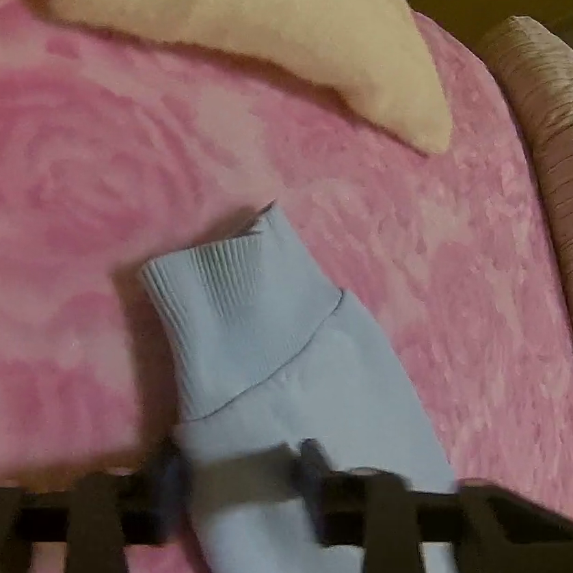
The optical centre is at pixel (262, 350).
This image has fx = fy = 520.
1. Where is the ribbed cuff located with respect to the camera? Answer as x, y, z in meters, with axes x right, y up, z forward.
(-0.001, 0.009, 0.178)
